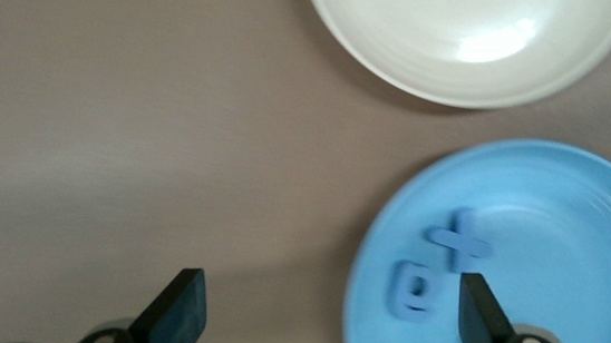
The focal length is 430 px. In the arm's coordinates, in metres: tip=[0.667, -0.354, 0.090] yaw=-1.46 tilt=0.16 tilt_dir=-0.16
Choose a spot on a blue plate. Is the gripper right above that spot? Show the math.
Blue plate: at (583, 258)
Going straight down, the gripper lands at: (337, 244)
Error right in the picture: about 0.146 m
Error up in the picture: about -0.011 m
Picture right, in the arm's axes = (cos(yaw), sin(yaw)) = (cos(-1.46), sin(-1.46)) = (0.111, -0.994)
Picture up, in the arm's axes = (-sin(yaw), cos(yaw)) = (0.994, 0.111)
Move = error right * picture right + error up * picture up = 0.146 * (0.111, -0.994) + (-0.011) * (0.994, 0.111) = (0.005, -0.146) m
New position = tip + move = (0.667, -0.354) + (0.005, -0.146) = (0.672, -0.500) m
Distance to move = sqrt(0.005^2 + (-0.146)^2) = 0.146 m
Lined up (within 0.02 m)? 0.146 >= 0.02, so no
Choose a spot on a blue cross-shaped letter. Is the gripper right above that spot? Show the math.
Blue cross-shaped letter: at (462, 241)
Going straight down, the gripper lands at: (337, 244)
Error right in the picture: about 0.072 m
Error up in the picture: about 0.002 m
Picture right, in the arm's axes = (cos(yaw), sin(yaw)) = (cos(-1.46), sin(-1.46)) = (0.111, -0.994)
Picture up, in the arm's axes = (-sin(yaw), cos(yaw)) = (0.994, 0.111)
Move = error right * picture right + error up * picture up = 0.072 * (0.111, -0.994) + 0.002 * (0.994, 0.111) = (0.010, -0.071) m
New position = tip + move = (0.667, -0.354) + (0.010, -0.071) = (0.677, -0.425) m
Distance to move = sqrt(0.010^2 + (-0.071)^2) = 0.072 m
Lined up (within 0.02 m)? 0.072 >= 0.02, so no
